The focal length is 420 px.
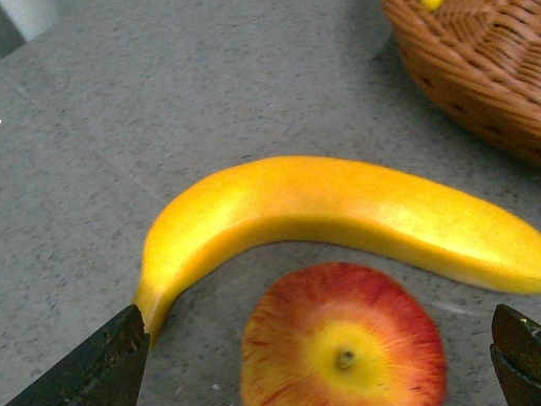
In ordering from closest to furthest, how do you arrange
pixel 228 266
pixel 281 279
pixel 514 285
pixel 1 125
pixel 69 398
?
pixel 69 398 → pixel 281 279 → pixel 514 285 → pixel 228 266 → pixel 1 125

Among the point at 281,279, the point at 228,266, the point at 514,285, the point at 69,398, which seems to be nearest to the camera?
the point at 69,398

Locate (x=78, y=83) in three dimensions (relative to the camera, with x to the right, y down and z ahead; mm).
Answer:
(-134, -83, 295)

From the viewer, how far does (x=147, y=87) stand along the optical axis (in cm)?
28.5

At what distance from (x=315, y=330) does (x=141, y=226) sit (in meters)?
0.13

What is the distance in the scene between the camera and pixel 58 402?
0.07 metres

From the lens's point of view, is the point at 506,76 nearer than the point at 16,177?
Yes

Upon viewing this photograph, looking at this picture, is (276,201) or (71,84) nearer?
(276,201)

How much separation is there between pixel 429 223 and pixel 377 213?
0.85 inches

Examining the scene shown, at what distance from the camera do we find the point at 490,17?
0.26 metres

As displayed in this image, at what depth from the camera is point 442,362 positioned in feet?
0.41

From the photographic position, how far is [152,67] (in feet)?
0.97

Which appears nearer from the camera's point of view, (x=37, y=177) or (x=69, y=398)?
(x=69, y=398)

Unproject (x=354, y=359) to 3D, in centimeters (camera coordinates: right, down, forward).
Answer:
(2.6, 4.7, 12.4)

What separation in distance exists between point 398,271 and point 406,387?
0.09 meters

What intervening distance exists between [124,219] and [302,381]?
150 mm

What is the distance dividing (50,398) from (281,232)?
0.14 meters

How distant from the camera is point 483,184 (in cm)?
22.2

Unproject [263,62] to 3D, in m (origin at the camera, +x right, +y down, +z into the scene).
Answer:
(-0.005, -0.094, 0.286)

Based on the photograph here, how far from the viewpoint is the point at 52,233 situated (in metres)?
0.23

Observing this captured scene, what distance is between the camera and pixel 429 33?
19.1cm

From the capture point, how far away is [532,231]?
174 millimetres

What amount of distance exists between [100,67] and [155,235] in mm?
172
